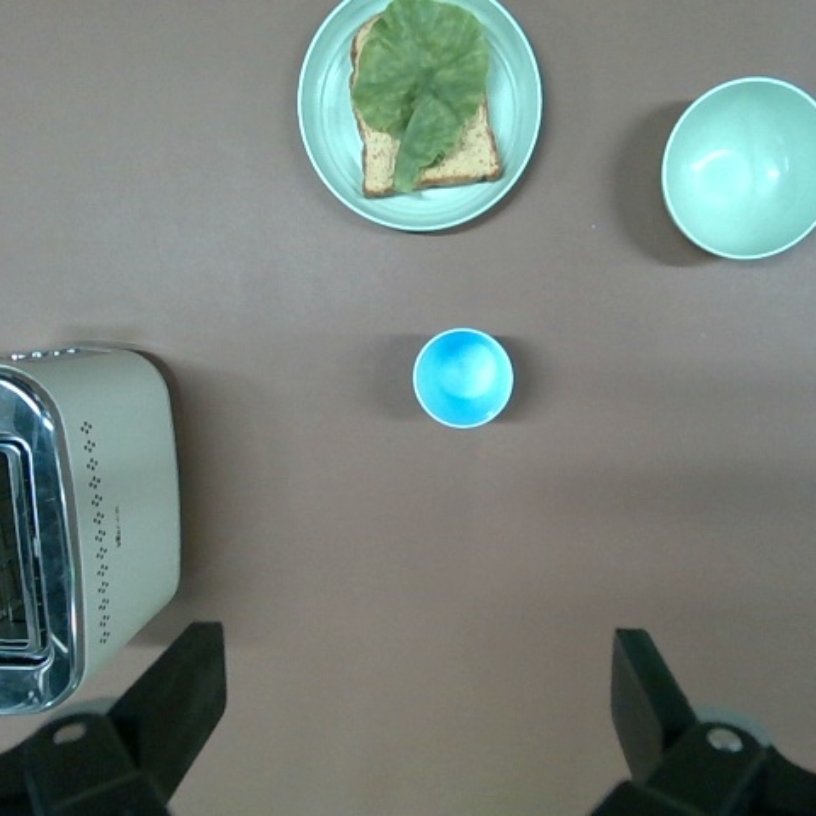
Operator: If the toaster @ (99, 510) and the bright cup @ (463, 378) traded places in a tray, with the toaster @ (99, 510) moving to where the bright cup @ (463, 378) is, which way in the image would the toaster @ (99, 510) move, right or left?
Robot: right
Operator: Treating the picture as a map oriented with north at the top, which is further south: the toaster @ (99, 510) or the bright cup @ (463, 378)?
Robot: the toaster
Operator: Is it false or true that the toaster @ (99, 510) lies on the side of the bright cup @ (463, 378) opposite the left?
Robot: false
